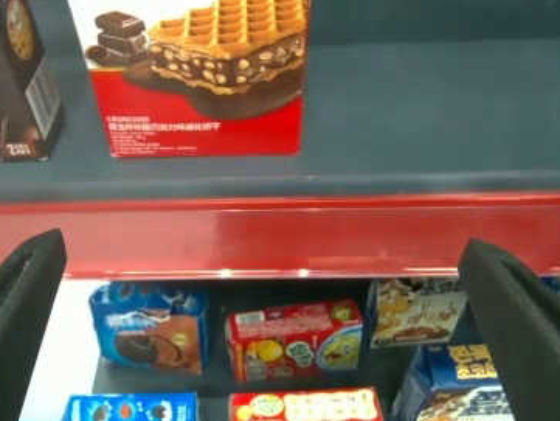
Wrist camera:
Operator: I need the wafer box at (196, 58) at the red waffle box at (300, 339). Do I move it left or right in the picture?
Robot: Right.
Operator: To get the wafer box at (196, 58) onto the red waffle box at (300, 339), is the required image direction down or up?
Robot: Down.
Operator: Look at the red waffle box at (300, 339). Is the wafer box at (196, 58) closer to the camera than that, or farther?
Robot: Closer.
